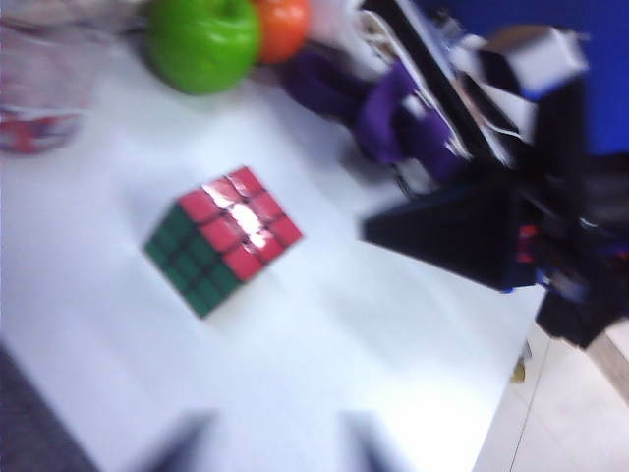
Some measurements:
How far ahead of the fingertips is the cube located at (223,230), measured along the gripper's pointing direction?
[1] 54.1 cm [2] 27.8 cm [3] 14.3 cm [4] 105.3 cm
[3] 14.3 cm
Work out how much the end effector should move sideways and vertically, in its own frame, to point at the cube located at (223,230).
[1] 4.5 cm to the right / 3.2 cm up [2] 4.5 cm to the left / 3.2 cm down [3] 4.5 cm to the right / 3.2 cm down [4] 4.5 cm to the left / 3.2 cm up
[2] 4.5 cm to the left / 3.2 cm down
